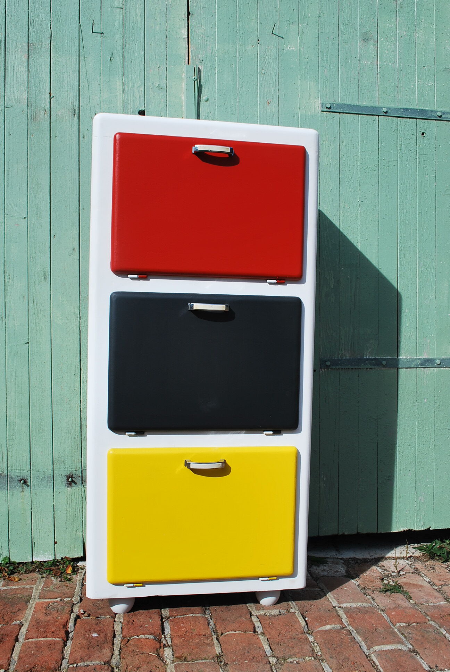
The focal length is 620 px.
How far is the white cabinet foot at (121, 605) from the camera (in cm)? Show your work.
Edges: (108, 603), (134, 601)
Physical span ≈ 7.1 cm
Span in the image = √((134 - 108)² + (603 - 601)²) = 26 px
Distance from the camera = focal length × physical span / span in the image = 620 × 7.1 / 26 = 169.3 cm
